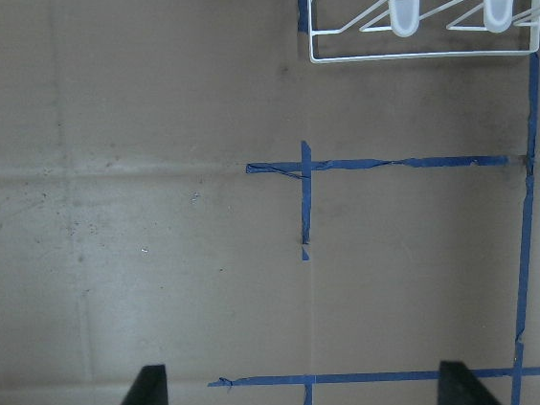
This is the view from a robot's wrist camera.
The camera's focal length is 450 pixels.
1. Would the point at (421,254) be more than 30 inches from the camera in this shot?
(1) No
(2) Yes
1
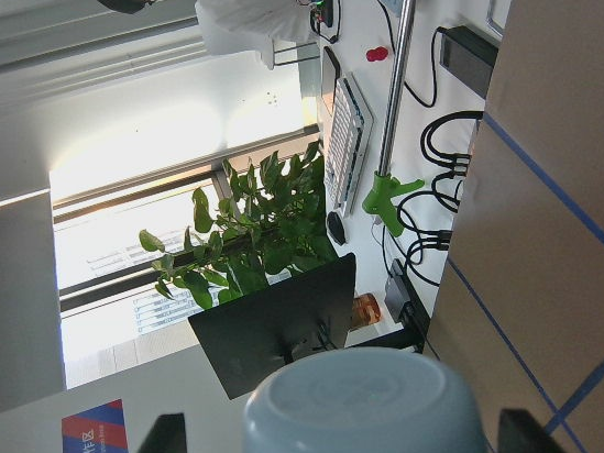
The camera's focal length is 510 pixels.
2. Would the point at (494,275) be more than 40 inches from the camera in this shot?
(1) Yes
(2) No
2
